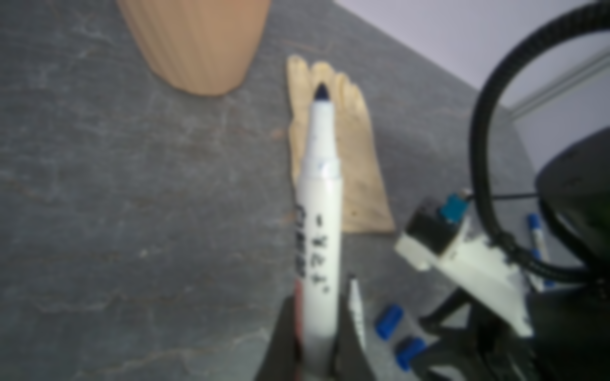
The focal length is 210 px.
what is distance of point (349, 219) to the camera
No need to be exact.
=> 250 mm from the camera.
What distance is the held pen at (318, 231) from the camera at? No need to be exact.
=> Looks like 56 mm.
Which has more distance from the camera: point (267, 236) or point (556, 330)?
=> Point (267, 236) sits farther back.
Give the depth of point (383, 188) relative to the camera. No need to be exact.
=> Somewhere near 296 mm.
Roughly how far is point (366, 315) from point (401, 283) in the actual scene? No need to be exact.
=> Looks like 63 mm.
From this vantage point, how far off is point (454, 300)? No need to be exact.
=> Looks like 203 mm.
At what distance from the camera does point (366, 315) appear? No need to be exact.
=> 224 mm.
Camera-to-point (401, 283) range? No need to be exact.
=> Estimated at 257 mm.
